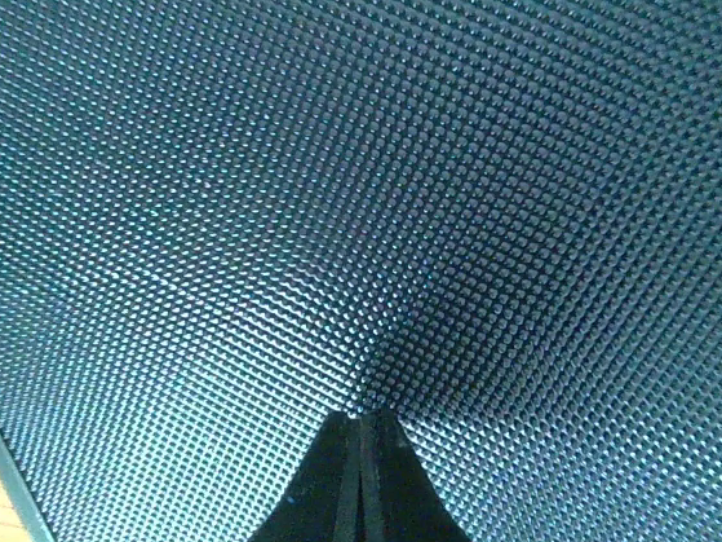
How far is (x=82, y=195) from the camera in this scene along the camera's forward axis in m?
0.10

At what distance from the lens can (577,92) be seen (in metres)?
0.08

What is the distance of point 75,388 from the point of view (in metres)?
0.12

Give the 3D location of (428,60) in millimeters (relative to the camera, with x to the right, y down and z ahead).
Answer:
(11, -36, 84)

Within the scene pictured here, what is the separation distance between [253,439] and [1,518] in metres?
0.19

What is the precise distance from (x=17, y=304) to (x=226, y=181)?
0.06 m

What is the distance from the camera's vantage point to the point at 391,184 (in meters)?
0.09

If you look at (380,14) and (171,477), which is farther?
(171,477)

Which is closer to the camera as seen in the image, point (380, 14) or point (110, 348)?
point (380, 14)

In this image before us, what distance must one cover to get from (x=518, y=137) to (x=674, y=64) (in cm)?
2.4

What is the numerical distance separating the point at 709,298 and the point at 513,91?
4.5 cm

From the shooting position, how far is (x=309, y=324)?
102 mm

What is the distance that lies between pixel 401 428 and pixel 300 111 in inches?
2.27

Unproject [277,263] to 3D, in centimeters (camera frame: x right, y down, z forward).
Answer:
(-1.7, -0.2, 10.0)

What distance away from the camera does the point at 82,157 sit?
0.10 m

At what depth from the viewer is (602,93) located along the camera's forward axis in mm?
76

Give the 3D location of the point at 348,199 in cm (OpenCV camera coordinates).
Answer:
(-0.2, -1.3, 9.4)

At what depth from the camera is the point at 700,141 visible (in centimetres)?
7.6

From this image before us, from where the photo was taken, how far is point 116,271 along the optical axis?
0.357 feet

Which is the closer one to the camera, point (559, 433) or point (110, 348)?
point (559, 433)

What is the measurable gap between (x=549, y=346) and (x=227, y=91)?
0.07 m
